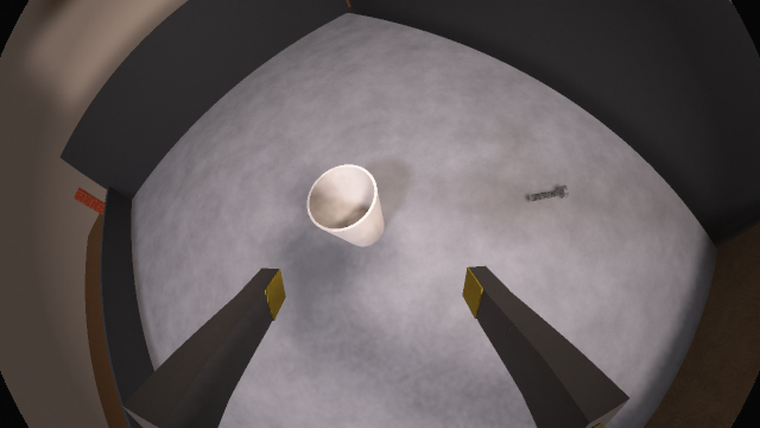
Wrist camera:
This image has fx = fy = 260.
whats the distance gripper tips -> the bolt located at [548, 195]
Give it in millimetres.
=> Roughly 321 mm.
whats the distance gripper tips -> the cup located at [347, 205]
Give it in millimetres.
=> Roughly 254 mm.
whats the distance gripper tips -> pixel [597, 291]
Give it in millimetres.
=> Roughly 343 mm.
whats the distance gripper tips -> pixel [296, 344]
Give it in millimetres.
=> Roughly 283 mm.
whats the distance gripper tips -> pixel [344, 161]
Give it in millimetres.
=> Roughly 346 mm.
